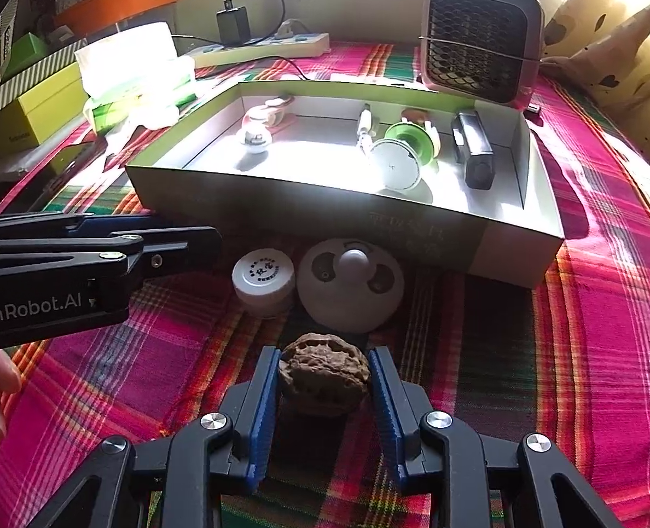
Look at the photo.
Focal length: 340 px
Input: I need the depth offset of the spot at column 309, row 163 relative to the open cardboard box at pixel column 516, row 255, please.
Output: ~8.8 cm
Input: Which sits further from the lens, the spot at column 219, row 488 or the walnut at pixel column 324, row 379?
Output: the walnut at pixel column 324, row 379
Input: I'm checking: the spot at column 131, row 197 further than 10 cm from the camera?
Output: yep
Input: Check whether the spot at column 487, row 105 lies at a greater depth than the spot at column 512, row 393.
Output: yep
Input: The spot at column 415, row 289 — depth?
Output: ~15.2 cm
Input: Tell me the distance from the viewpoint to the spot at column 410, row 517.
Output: ~8.8 cm
